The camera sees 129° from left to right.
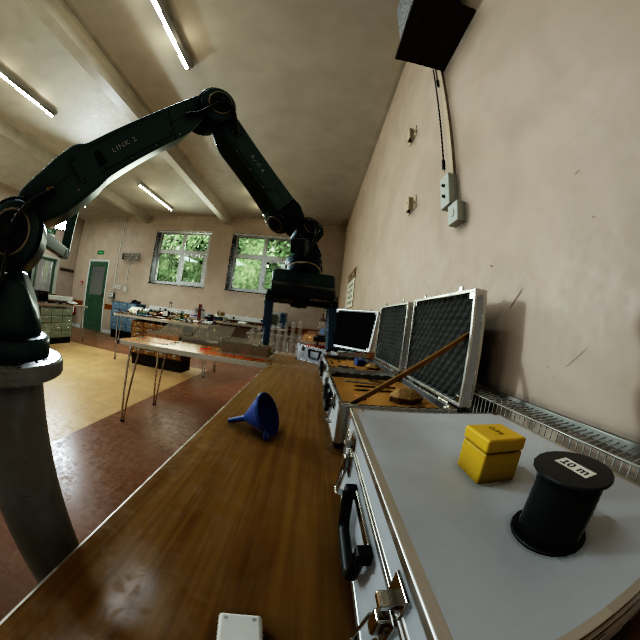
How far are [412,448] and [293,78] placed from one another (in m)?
3.056

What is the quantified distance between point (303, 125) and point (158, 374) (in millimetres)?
3786

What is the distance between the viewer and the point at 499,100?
0.608 m

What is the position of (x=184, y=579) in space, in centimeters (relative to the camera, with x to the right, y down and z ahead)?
(-15.0, 28.7, 19.5)

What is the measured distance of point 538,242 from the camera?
53.5 centimetres

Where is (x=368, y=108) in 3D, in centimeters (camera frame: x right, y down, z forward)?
(51.4, -224.1, 241.0)

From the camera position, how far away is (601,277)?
0.342 meters

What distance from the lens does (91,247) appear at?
636.5 centimetres

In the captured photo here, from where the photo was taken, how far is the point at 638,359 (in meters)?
0.245

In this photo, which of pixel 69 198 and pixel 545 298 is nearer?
pixel 69 198

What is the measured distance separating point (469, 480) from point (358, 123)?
346.5 cm

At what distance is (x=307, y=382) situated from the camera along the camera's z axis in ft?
4.472

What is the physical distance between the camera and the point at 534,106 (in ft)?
1.496

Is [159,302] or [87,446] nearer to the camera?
[87,446]

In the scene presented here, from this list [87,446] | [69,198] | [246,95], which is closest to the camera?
[69,198]

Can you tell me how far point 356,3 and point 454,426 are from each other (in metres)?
2.551

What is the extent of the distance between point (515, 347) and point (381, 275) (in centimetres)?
178.3

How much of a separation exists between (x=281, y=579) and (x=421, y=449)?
0.768 ft

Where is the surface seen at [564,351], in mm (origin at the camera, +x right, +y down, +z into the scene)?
(507, 65, 435)

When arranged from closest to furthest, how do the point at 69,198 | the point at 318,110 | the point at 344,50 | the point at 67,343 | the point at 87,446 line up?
1. the point at 69,198
2. the point at 87,446
3. the point at 344,50
4. the point at 318,110
5. the point at 67,343

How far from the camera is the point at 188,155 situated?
3.541 m

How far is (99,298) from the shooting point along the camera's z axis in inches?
251.46

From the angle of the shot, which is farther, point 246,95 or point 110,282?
point 110,282
